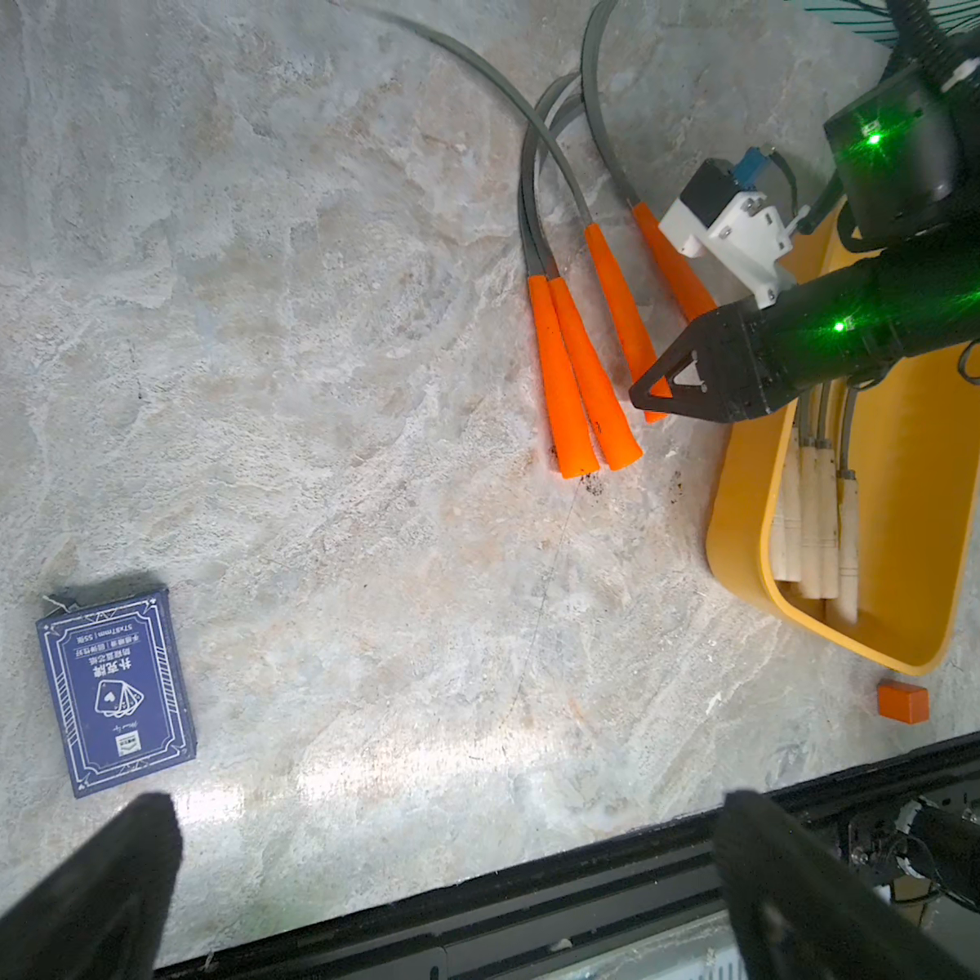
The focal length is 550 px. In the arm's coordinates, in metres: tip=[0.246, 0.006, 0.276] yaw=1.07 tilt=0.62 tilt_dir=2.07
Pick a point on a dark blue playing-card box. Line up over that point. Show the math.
Dark blue playing-card box: at (109, 651)
Going straight down, the gripper lands at: (291, 605)
Gap right in the picture: about -0.097 m
Gap up in the picture: about -0.015 m
Picture right, in the arm's axes = (cos(yaw), sin(yaw)) = (cos(1.07), sin(1.07)) = (0.480, 0.877)
Picture up, in the arm's axes = (-sin(yaw), cos(yaw)) = (-0.877, 0.480)
Move = gap right * picture right + gap up * picture up = -0.097 * (0.480, 0.877) + (-0.015) * (-0.877, 0.480) = (-0.033, -0.092) m
New position = tip + move = (0.246, 0.006) + (-0.033, -0.092) = (0.213, -0.086) m
Distance to move = sqrt((-0.033)^2 + (-0.092)^2) = 0.098 m
Lined up before the move (within 0.02 m)? 0.098 >= 0.02, so no
